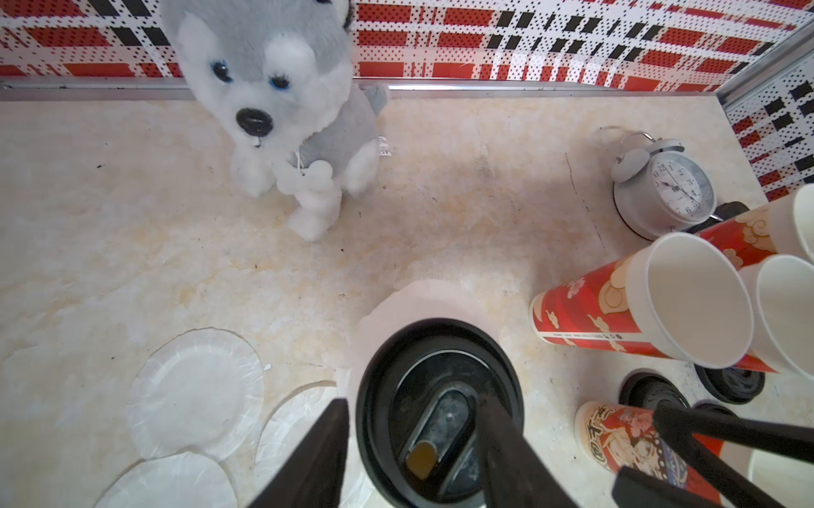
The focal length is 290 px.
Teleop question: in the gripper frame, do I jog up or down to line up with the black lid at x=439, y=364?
down

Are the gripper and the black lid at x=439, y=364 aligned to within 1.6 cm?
No

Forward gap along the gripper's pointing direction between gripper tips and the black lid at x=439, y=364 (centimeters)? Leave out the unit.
4.1

